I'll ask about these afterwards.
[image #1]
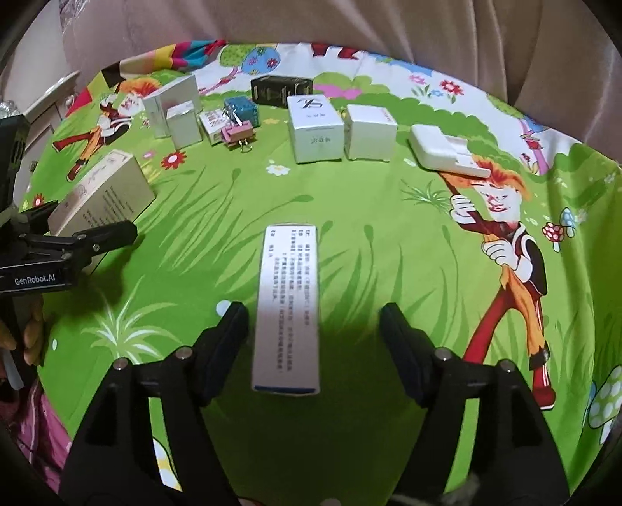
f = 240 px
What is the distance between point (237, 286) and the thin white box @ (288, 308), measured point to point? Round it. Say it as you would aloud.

Four centimetres.

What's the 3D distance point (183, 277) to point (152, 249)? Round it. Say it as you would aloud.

Four centimetres.

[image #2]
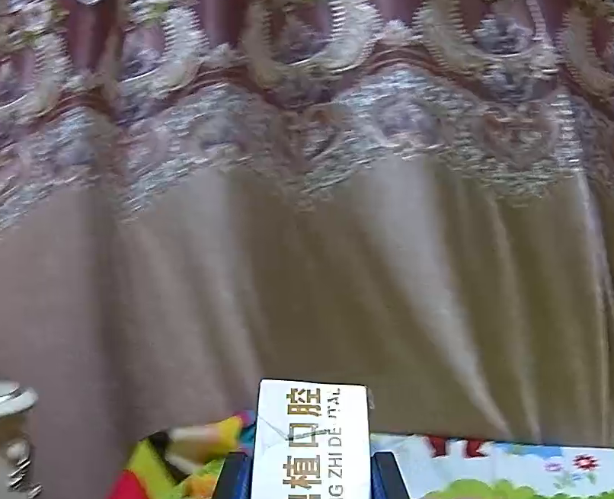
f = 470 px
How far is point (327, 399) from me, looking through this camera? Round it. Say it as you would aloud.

Twelve centimetres.

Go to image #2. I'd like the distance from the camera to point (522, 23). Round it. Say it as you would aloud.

Fifty-eight centimetres.

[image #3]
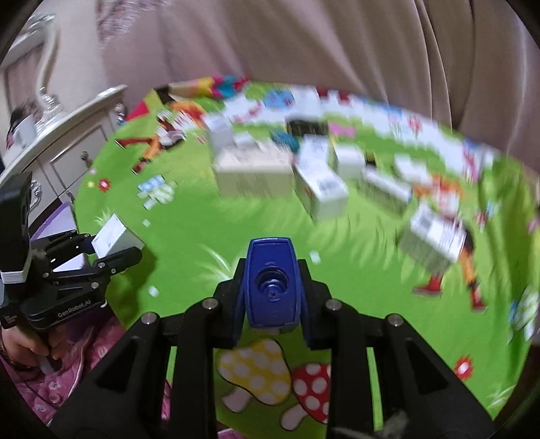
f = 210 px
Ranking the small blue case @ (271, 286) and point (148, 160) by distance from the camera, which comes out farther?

Point (148, 160).

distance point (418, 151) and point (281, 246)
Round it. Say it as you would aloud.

Forty-two centimetres.

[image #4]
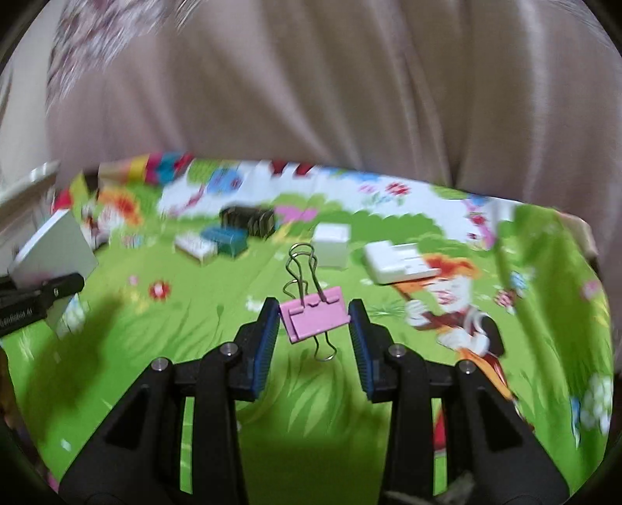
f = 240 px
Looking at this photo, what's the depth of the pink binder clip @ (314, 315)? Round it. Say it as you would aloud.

Eleven centimetres.

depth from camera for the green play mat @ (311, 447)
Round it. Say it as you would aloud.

Eleven centimetres.

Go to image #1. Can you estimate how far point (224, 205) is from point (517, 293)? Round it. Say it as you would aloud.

Twenty-three centimetres.

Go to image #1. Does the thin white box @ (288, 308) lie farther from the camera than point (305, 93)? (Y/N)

N.

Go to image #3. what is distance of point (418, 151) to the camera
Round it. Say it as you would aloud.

Thirty-six centimetres.

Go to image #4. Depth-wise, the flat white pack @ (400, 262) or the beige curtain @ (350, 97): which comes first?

The flat white pack.

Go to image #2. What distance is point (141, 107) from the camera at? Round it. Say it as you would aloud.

Sixty-six centimetres.

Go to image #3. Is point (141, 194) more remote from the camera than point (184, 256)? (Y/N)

Y.

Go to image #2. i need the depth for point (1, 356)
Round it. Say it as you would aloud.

Sixty-five centimetres.

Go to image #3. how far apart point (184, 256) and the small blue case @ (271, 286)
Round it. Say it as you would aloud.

Fifteen centimetres.

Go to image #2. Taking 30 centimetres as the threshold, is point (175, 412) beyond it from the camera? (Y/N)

Y.

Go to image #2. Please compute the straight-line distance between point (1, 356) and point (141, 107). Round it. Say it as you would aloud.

Forty-six centimetres.

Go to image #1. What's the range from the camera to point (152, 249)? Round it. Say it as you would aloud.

Fifteen centimetres.

